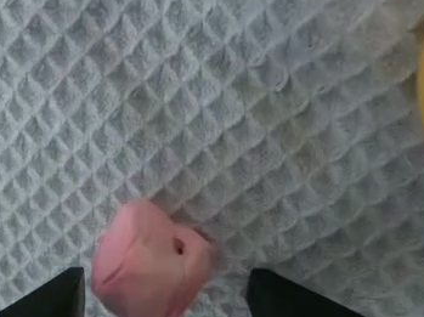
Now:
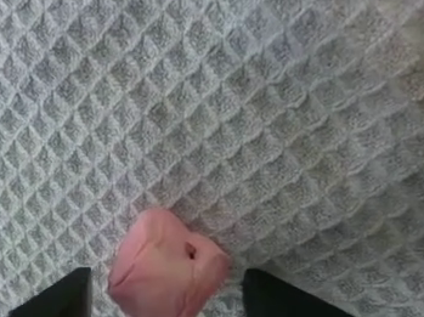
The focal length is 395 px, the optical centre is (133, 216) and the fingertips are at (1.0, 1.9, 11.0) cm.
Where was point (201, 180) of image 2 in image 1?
[183, 168]
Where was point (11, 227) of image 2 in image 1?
out of view
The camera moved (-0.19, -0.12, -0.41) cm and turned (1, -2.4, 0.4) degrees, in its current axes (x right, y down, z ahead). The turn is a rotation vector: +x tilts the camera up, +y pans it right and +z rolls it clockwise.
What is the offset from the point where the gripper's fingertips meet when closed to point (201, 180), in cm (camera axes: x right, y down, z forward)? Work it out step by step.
In image 1: (183, 168)
Lens distortion: small
Corrected for the turn = (183, 168) rotated by (-1, 2.4, -0.4) degrees = (199, 174)
Disparity in y = 174 − 180 = -6 px, too small to triangulate
Depth ≈ 10.0 cm
Right of the camera = (x − centre x) × depth ÷ focal length = (201 − 133) × 10.0 ÷ 395 = 1.7 cm
Down from the camera = (y − centre y) × depth ÷ focal length = (180 − 216) × 10.0 ÷ 395 = -0.9 cm
Offset = (right, down, depth) − fingertips = (1.7, -0.9, 10.0) − (1.0, 1.9, 11.0) = (0.7, -2.8, -1.0) cm
Is that point where the fingertips would close? no
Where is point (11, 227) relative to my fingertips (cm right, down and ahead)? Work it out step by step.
In image 1: out of view, so can't triangulate
Depth ≈ 12.4 cm
Right of the camera = (x − centre x) × depth ÷ focal length = (11 − 133) × 12.4 ÷ 395 = -3.8 cm
Down from the camera = (y − centre y) × depth ÷ focal length = (227 − 216) × 12.4 ÷ 395 = 0.3 cm
Offset = (right, down, depth) − fingertips = (-3.8, 0.3, 12.4) − (1.0, 1.9, 11.0) = (-4.8, -1.6, 1.4) cm
Is that point where the fingertips would close? no
